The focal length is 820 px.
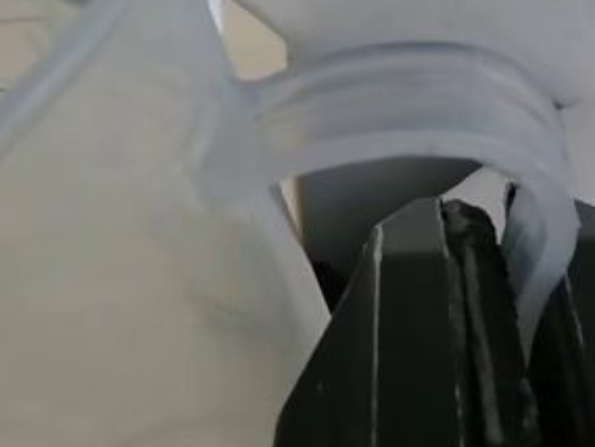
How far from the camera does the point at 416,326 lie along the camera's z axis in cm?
6.5

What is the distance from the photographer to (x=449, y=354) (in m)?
0.063

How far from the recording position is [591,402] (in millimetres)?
59

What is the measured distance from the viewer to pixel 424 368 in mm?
62

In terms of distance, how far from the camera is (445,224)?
0.255 ft

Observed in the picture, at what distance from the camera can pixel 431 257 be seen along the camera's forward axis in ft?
0.234

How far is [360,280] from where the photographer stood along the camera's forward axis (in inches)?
2.80
